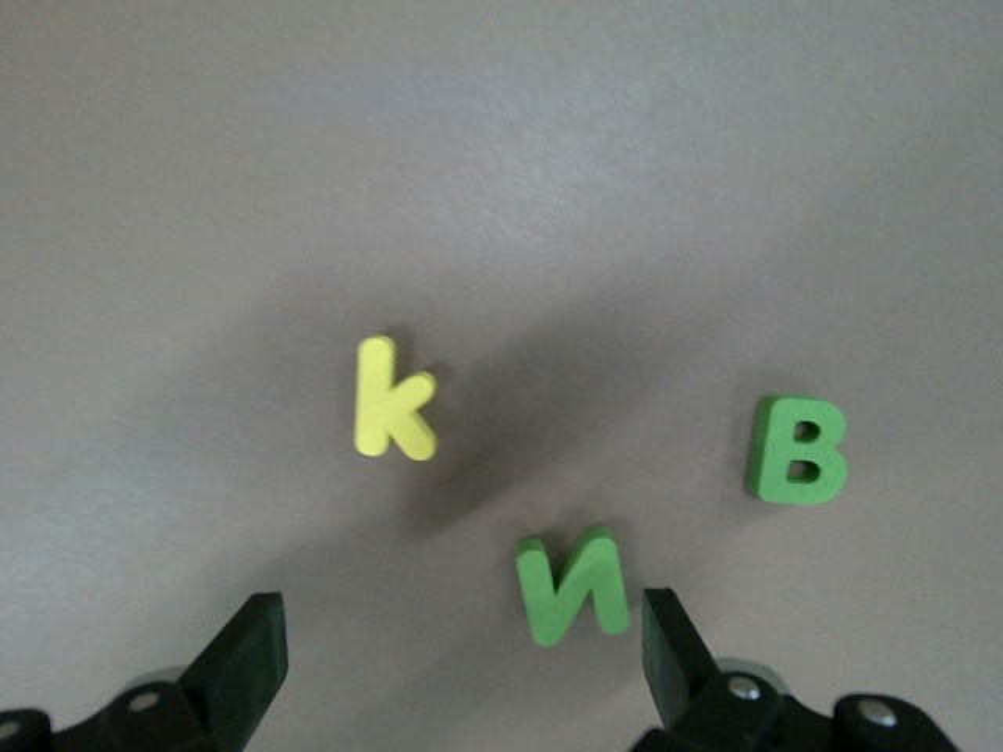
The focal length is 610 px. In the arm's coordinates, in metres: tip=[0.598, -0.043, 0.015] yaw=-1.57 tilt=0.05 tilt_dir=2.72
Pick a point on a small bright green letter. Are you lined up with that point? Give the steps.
Small bright green letter: at (593, 572)
Where the gripper would land: (469, 564)
Error right in the image ≈ 0.036 m
Error up in the image ≈ 0.000 m
Image right, in the arm's axes = (cos(yaw), sin(yaw)) = (cos(-1.57), sin(-1.57)) = (0.001, -1.000)
Image up, in the arm's axes = (-sin(yaw), cos(yaw)) = (1.000, 0.001)
Move = error right × image right + error up × image up = 0.036 × (0.001, -1.000) + 0.000 × (1.000, 0.001) = (0.000, -0.036) m
New position = tip + move = (0.598, -0.043) + (0.000, -0.036) = (0.598, -0.079) m
Distance to move = √(0.000² + (-0.036)²) = 0.036 m
Lined up (within 0.02 m)? 0.036 ≥ 0.02, so no
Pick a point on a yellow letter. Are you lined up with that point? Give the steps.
Yellow letter: at (387, 415)
Where the gripper would land: (469, 564)
Error right in the image ≈ -0.022 m
Error up in the image ≈ 0.048 m
Image right, in the arm's axes = (cos(yaw), sin(yaw)) = (cos(-1.57), sin(-1.57)) = (0.001, -1.000)
Image up, in the arm's axes = (-sin(yaw), cos(yaw)) = (1.000, 0.001)
Move = error right × image right + error up × image up = -0.022 × (0.001, -1.000) + 0.048 × (1.000, 0.001) = (0.048, 0.022) m
New position = tip + move = (0.598, -0.043) + (0.048, 0.022) = (0.646, -0.021) m
Distance to move = √(0.048² + 0.022²) = 0.053 m
Lined up (within 0.02 m)? 0.053 ≥ 0.02, so no
